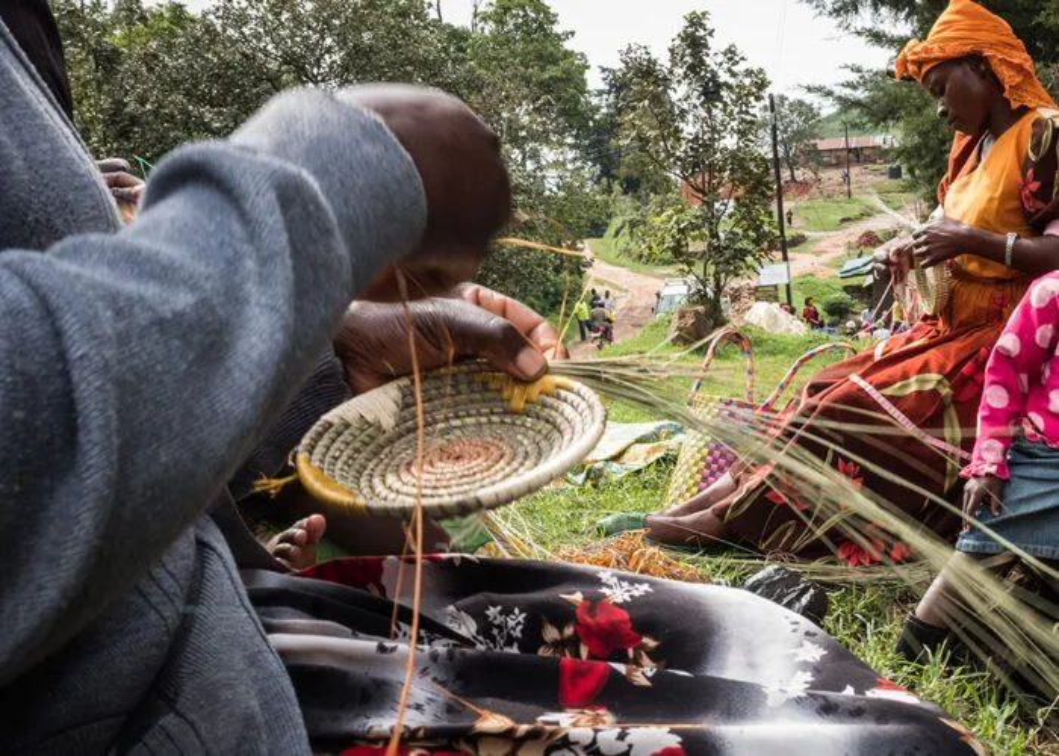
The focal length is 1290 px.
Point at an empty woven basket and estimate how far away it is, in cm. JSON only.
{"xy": [457, 442], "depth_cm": 96.5}
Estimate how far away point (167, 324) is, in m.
0.611
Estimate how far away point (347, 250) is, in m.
0.654
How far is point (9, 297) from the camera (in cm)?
59.6
